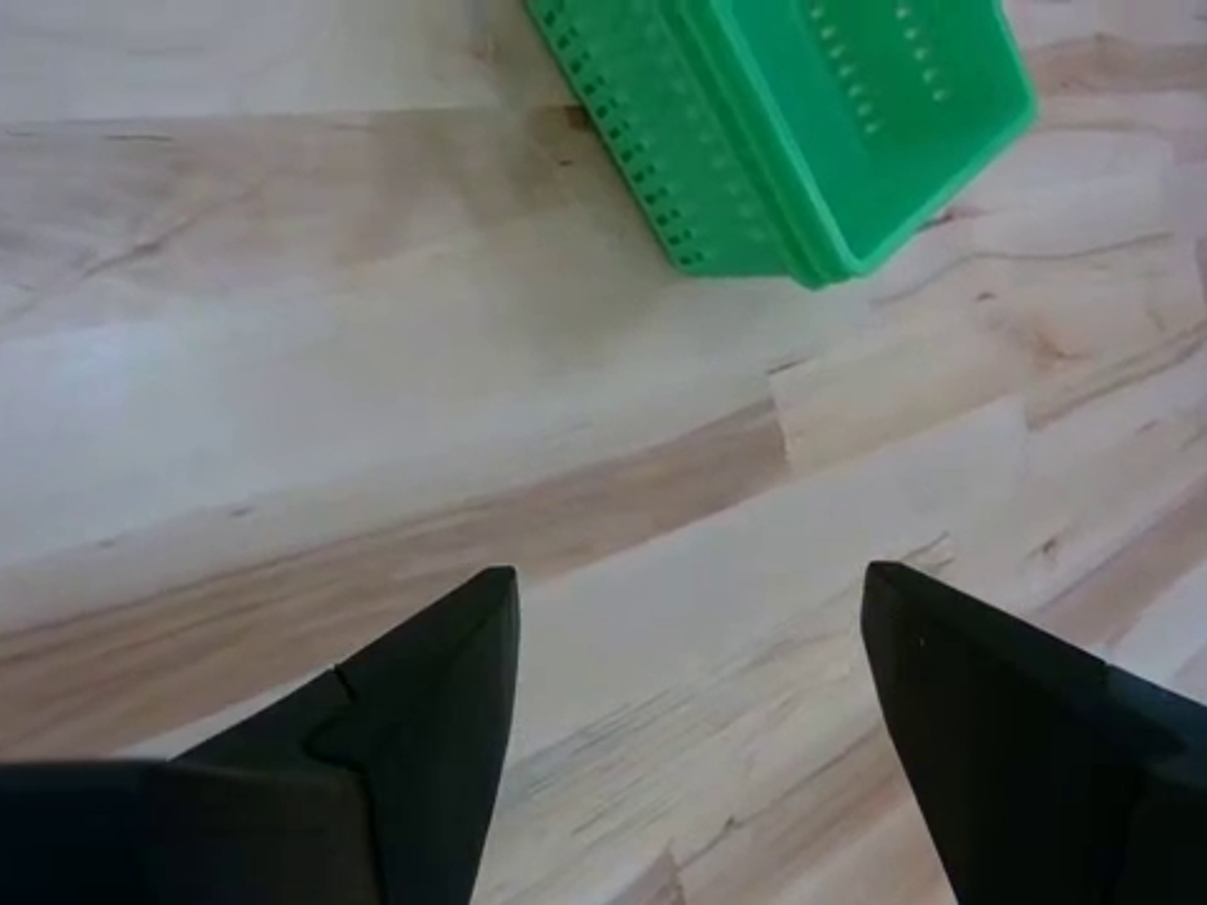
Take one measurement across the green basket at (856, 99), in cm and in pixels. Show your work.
Actual size ≈ 11.9 cm
Edge pixels: (607, 143), (1009, 143)
Apparent size = 1009 - 607 = 402 px
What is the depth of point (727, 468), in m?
0.269
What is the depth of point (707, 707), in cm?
25.8
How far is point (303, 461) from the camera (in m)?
0.195
